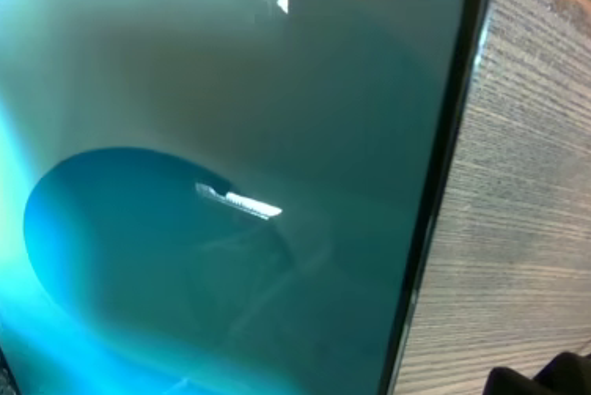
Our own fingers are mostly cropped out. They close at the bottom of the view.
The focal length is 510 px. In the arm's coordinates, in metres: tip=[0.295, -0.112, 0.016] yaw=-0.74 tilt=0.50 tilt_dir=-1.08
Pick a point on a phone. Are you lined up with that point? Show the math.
Phone: at (172, 92)
Where the gripper would land: (250, 391)
Error right in the picture ≈ -0.010 m
Error up in the picture ≈ 0.060 m
Picture right, in the arm's axes = (cos(yaw), sin(yaw)) = (cos(-0.74), sin(-0.74)) = (0.738, -0.674)
Picture up, in the arm's axes = (-sin(yaw), cos(yaw)) = (0.674, 0.738)
Move = error right × picture right + error up × picture up = -0.010 × (0.738, -0.674) + 0.060 × (0.674, 0.738) = (0.033, 0.051) m
Goal = tip + move = (0.295, -0.112) + (0.033, 0.051) = (0.328, -0.061) m
Length of the move = √(0.033² + 0.051²) = 0.061 m
Lined up (within 0.02 m)? 0.061 ≥ 0.02, so no
